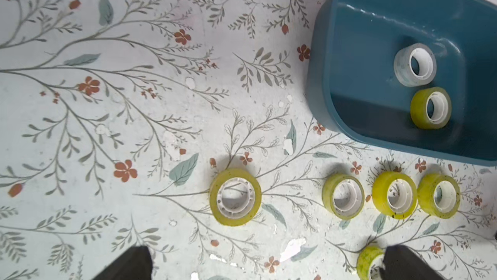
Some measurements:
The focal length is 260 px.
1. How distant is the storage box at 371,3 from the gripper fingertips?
293 millimeters
